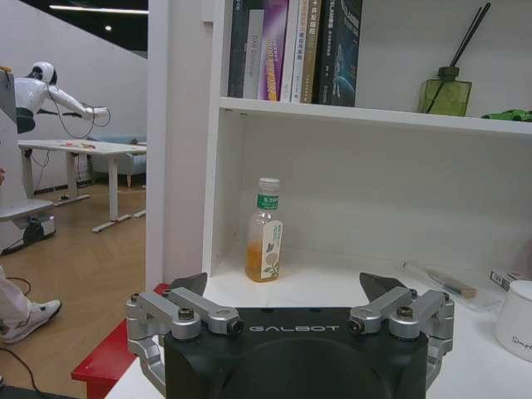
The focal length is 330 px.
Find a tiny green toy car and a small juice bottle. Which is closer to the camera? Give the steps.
Tiny green toy car: at (519, 115), depth ≈ 55.4 cm
Small juice bottle: at (264, 229), depth ≈ 62.2 cm
Compare the depths: 55.4 < 62.2
Closer to the camera: tiny green toy car
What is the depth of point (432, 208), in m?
0.795
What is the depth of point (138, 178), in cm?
547.2
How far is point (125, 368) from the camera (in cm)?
57.2
